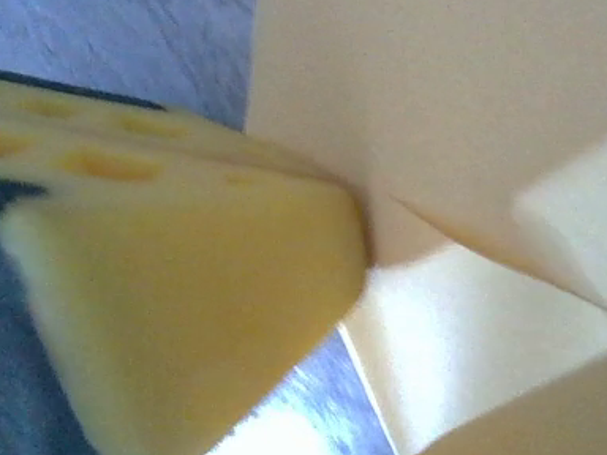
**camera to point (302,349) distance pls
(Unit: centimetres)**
7.3cm

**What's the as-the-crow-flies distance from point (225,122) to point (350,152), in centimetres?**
2.9cm

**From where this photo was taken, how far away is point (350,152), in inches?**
3.1in

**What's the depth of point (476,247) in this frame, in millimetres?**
67mm

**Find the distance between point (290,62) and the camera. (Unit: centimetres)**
8.5cm

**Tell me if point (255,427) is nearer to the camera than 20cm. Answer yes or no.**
yes

